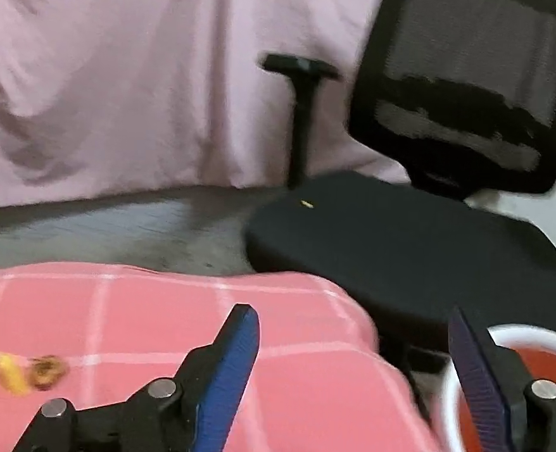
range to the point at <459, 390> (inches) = 11.0
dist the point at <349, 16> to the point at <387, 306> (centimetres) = 77.6
